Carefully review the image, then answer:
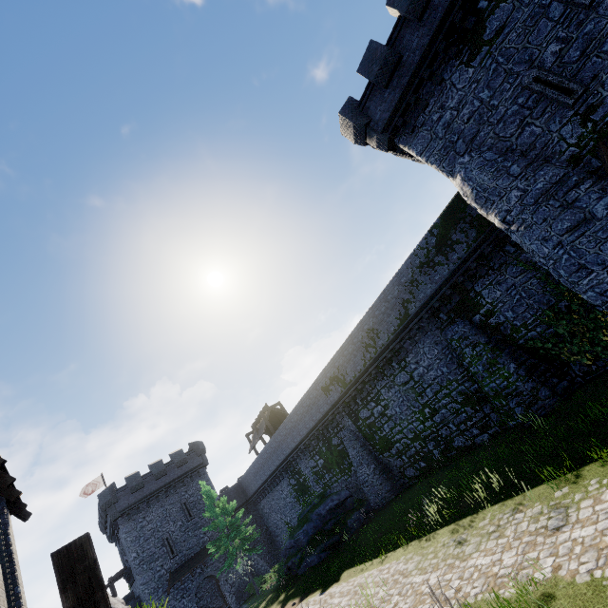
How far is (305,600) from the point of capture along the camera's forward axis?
53.4 feet

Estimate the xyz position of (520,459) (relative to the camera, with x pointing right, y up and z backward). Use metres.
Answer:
(8.17, -5.87, -11.49)

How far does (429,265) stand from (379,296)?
3.97m

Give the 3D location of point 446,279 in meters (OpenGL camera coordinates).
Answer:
(8.08, 1.37, -17.17)

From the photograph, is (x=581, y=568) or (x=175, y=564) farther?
(x=175, y=564)

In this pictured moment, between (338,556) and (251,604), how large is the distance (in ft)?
44.5

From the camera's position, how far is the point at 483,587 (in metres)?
7.01

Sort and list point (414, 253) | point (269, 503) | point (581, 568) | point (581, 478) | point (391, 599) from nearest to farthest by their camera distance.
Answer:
point (581, 568), point (581, 478), point (391, 599), point (414, 253), point (269, 503)

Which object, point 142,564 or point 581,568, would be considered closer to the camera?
point 581,568

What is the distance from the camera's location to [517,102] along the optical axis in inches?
457

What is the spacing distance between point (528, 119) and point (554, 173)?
236 cm

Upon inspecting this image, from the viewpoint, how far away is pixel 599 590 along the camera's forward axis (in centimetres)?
490

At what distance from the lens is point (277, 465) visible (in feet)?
109

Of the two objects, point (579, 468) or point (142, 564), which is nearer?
point (579, 468)

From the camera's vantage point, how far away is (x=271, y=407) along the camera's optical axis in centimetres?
3669

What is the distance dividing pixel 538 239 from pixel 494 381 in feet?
24.3

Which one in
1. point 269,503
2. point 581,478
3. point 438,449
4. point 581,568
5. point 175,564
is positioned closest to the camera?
point 581,568

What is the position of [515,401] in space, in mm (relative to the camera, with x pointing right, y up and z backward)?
(10093, -4650, -14516)

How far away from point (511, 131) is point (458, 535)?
14.9 metres

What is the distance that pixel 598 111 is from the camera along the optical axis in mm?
10180

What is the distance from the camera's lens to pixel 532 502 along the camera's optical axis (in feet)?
28.1

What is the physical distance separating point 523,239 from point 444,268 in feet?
17.1

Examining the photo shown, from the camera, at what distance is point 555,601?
17.5ft
